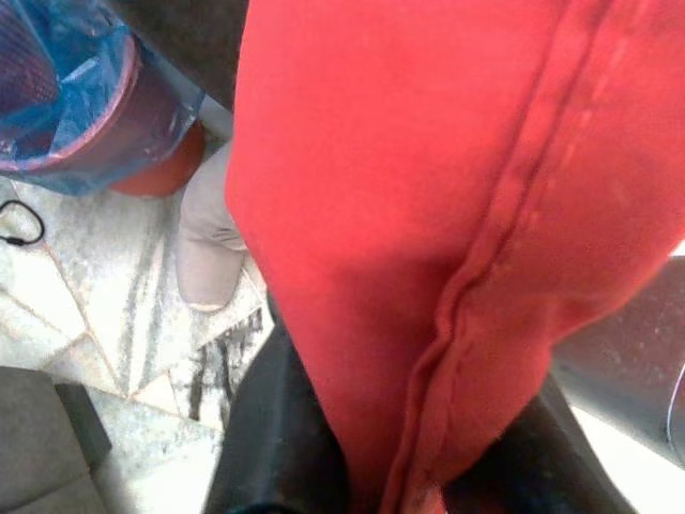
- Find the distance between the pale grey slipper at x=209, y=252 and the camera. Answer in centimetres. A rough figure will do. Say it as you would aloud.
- Sixty-three centimetres
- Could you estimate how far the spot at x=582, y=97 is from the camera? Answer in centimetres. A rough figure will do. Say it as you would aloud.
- Six centimetres
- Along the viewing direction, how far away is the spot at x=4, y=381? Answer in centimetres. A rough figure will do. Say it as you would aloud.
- Fifty-seven centimetres
